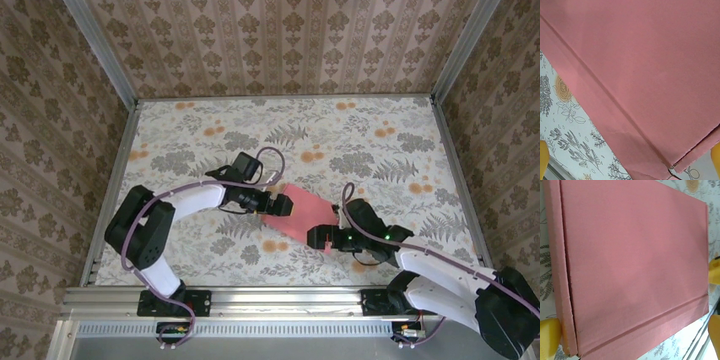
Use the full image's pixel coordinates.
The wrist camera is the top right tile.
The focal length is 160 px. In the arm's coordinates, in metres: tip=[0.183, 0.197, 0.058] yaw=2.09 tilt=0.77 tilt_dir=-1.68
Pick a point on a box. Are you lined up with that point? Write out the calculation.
Box: pixel (660, 60)
Spot straight below the gripper: (641, 141)
Error right in the image ~ 0.014 m
Error up in the image ~ 0.050 m
Image right, in the arm's axes = (cos(yaw), sin(yaw)) = (cos(2.09), sin(2.09)) = (-0.496, 0.868)
Image up, in the arm's axes = (-sin(yaw), cos(yaw)) = (-0.868, -0.496)
Move = error right * image right + error up * image up = 0.014 * (-0.496, 0.868) + 0.050 * (-0.868, -0.496) = (-0.050, -0.013) m
Goal = tip + move = (0.183, 0.197) + (-0.050, -0.013) = (0.133, 0.184) m
Length of the move = sqrt((-0.050)**2 + (-0.013)**2) = 0.052 m
Lined up (within 0.02 m)? 0.052 >= 0.02, so no
